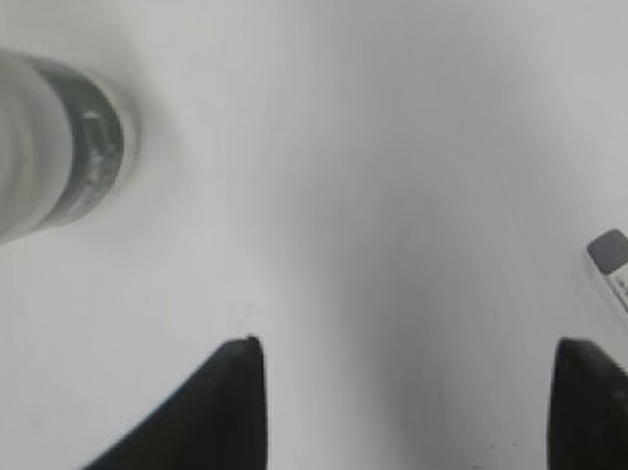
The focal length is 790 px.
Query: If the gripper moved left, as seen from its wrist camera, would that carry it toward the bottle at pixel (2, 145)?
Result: yes
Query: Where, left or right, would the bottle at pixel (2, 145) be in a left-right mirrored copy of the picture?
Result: right
